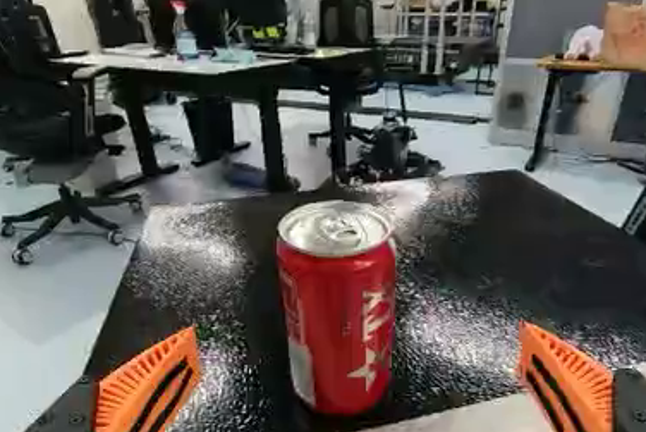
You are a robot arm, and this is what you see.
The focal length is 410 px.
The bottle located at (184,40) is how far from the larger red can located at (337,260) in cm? Roughly 209.1 cm
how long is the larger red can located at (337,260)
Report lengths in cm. Roughly 11.2 cm
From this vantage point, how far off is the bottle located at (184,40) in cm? Roughly 186.4 cm
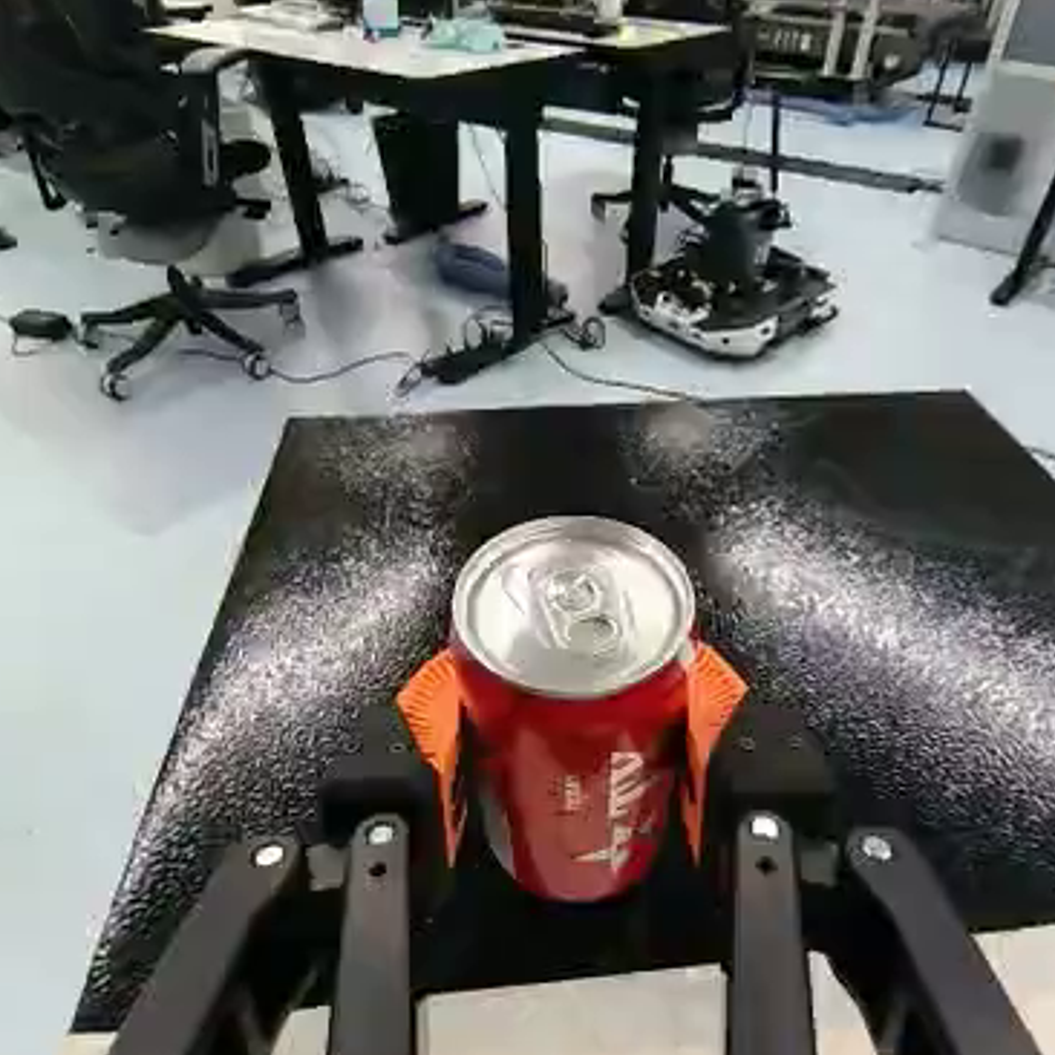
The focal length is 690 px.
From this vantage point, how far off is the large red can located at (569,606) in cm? Roughly 15.8 cm
